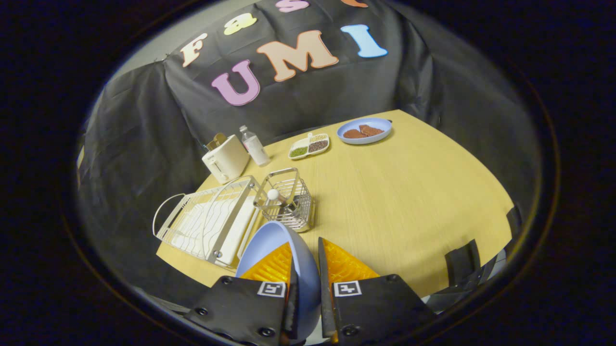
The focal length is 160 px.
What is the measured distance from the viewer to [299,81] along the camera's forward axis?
2.145 feet

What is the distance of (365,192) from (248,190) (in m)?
0.271

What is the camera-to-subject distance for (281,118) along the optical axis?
812 millimetres

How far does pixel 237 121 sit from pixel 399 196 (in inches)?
37.49

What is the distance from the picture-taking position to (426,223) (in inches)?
8.30

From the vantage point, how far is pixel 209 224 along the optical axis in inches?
16.03

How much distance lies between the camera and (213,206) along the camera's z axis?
480mm

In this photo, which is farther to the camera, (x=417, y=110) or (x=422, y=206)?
(x=417, y=110)

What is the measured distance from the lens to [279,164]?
571 mm

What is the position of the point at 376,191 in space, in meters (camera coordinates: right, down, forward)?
(0.140, 0.029, 0.318)

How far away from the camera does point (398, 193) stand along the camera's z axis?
0.946 feet

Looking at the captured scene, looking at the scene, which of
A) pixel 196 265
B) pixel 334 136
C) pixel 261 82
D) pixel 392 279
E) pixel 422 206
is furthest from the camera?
pixel 261 82

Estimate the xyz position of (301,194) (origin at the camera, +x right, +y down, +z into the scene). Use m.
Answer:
(-0.018, 0.034, 0.301)

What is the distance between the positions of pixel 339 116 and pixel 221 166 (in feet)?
2.092

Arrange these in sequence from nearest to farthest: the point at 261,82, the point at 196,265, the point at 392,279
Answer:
the point at 392,279
the point at 196,265
the point at 261,82

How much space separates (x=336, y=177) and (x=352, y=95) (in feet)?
1.840

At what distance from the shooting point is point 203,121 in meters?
0.829

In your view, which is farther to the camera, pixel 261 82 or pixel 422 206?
pixel 261 82

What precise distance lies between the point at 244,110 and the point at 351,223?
891mm

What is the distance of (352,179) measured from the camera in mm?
373

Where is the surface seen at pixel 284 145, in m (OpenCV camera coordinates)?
(-0.122, -0.181, 0.707)

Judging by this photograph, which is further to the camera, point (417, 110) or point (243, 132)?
point (417, 110)

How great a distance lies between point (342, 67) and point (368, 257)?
33.57 inches
